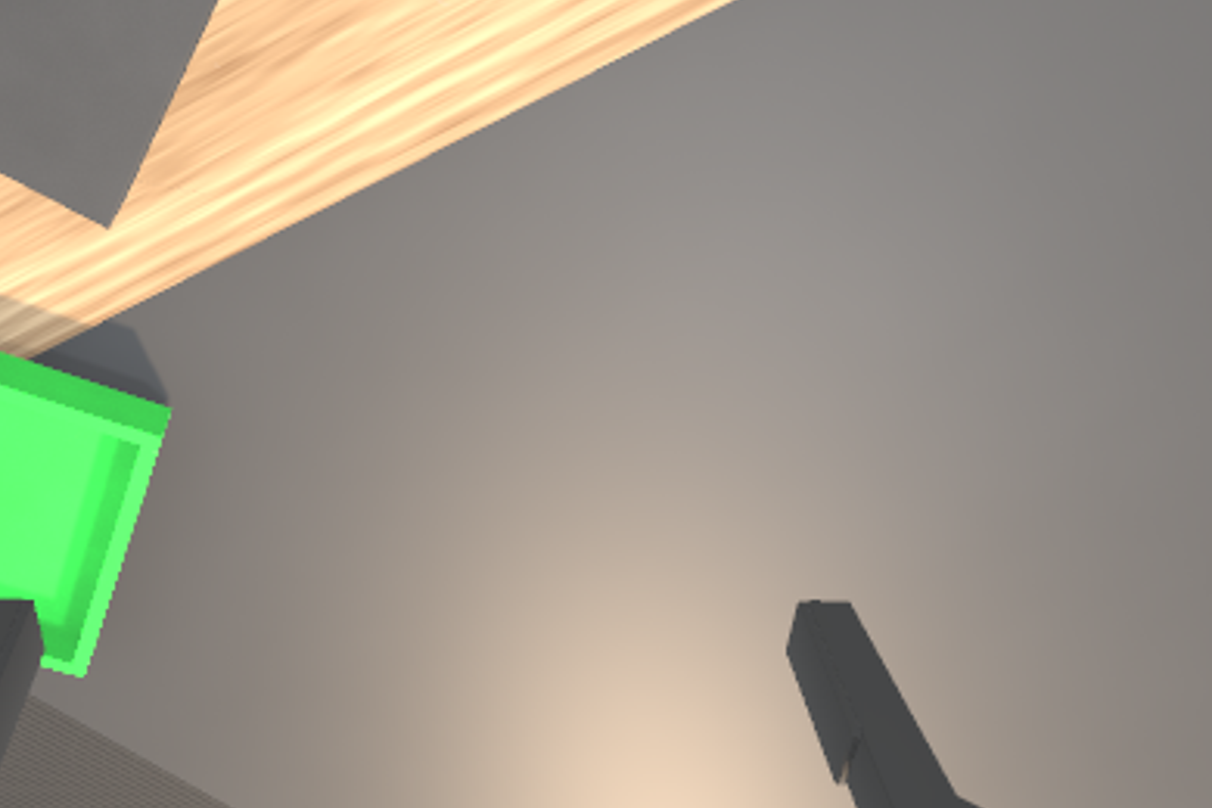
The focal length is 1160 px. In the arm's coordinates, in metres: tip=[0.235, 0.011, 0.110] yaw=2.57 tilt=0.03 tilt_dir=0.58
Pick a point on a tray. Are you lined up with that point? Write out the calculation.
Tray: at (13, 495)
Going straight down, the gripper lands at: (430, 134)
Offset right in the image ≈ -0.137 m
Offset up in the image ≈ -0.123 m
Image right, in the arm's axes = (cos(yaw), sin(yaw)) = (cos(2.57), sin(2.57)) = (-0.841, 0.541)
Image up, in the arm's axes = (-sin(yaw), cos(yaw)) = (-0.541, -0.841)
Move = offset right × image right + offset up × image up = -0.137 × (-0.841, 0.541) + (-0.123) × (-0.541, -0.841) = (0.182, 0.029) m
Target = tip + move = (0.235, 0.011) + (0.182, 0.029) = (0.417, 0.040) m
Length of the move = √(0.182² + 0.029²) = 0.184 m
Lined up (within 0.02 m)? 0.184 ≥ 0.02, so no
